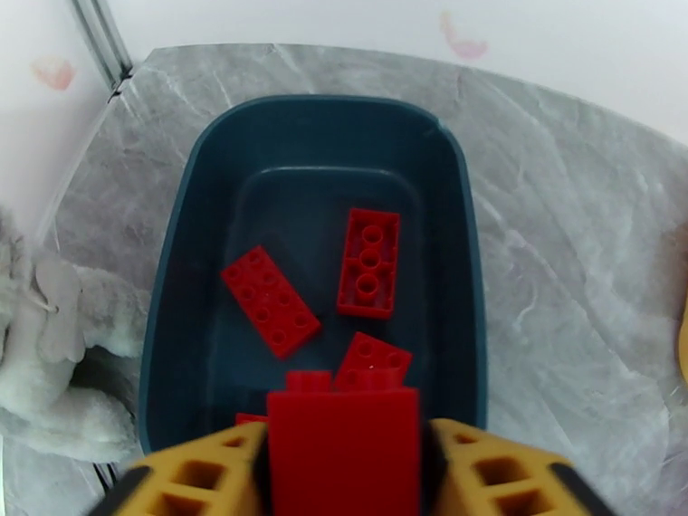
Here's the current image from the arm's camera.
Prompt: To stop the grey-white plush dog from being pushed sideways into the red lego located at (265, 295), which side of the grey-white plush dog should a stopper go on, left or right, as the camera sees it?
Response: Right.

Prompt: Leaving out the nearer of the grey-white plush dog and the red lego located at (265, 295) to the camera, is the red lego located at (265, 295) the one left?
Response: Yes.

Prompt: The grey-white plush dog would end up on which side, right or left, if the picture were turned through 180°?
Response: Right.

